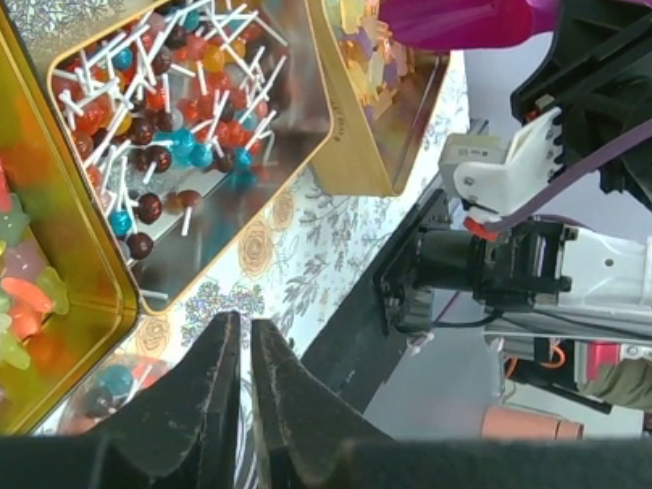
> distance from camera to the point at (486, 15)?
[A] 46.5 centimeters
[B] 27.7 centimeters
[A] 46.5 centimeters
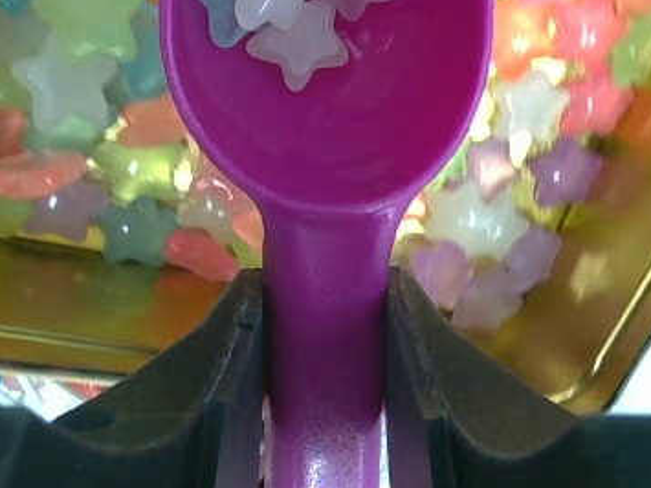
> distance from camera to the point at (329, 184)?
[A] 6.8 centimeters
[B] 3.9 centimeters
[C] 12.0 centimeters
[C] 12.0 centimeters
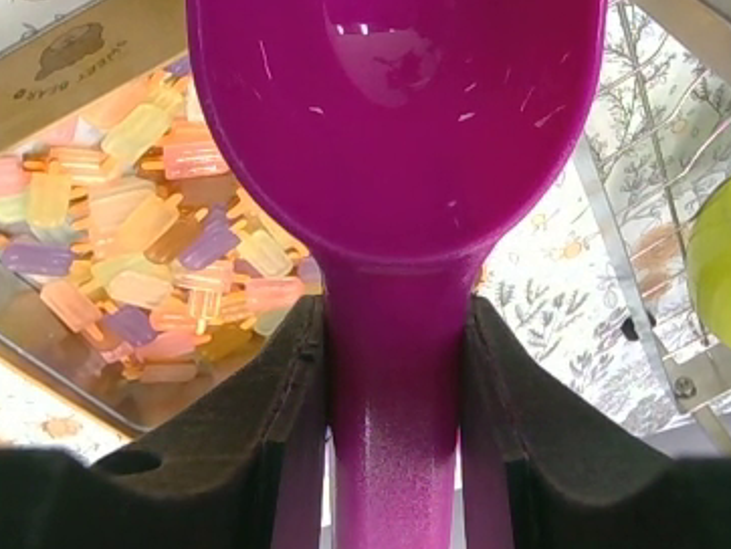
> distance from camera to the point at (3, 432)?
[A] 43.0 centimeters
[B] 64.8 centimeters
[A] 43.0 centimeters
